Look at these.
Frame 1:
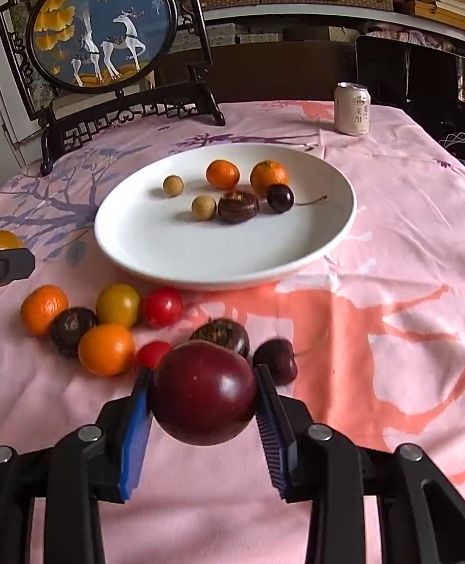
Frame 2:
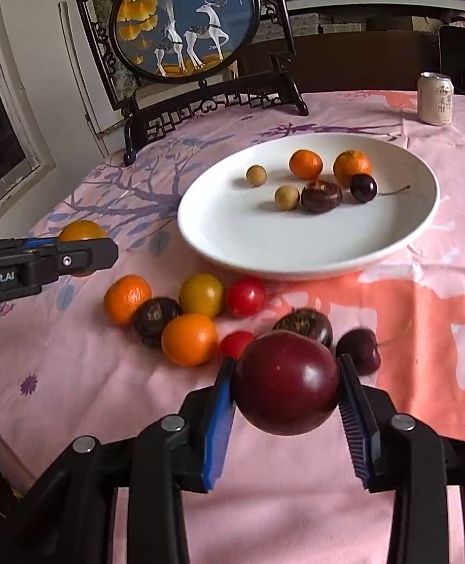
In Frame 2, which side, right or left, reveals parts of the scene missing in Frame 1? left
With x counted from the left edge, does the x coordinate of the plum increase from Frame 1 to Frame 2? yes
